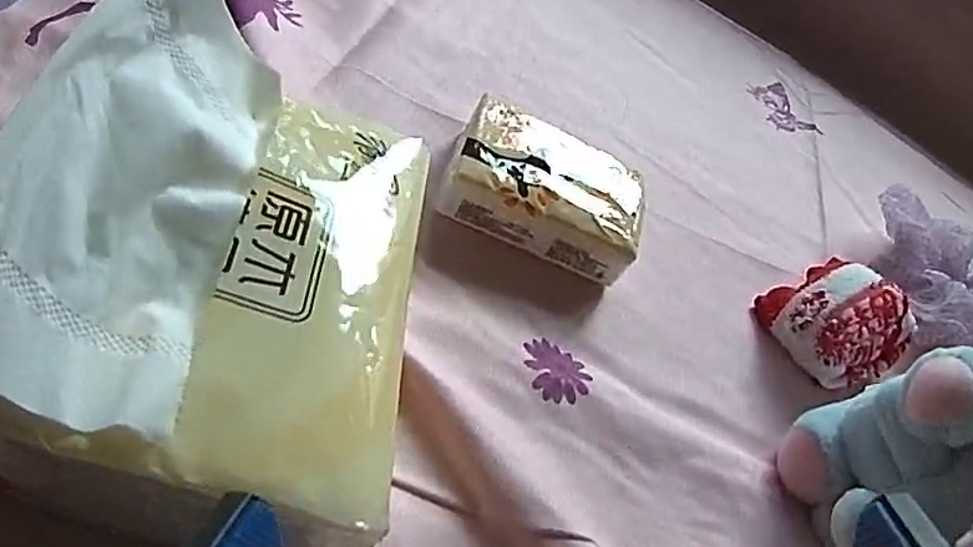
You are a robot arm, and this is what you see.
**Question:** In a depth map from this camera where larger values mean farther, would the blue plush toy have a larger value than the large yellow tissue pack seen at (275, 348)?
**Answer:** Yes

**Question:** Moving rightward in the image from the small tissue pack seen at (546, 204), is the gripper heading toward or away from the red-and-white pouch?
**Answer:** Toward

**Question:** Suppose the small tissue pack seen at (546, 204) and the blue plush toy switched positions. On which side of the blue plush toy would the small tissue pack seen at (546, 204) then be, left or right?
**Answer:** Right

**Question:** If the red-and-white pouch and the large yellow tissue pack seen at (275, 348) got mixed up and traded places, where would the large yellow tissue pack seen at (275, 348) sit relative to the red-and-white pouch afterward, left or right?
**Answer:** Right

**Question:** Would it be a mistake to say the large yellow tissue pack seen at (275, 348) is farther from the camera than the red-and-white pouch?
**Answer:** Yes

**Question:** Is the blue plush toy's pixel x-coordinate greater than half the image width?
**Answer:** Yes

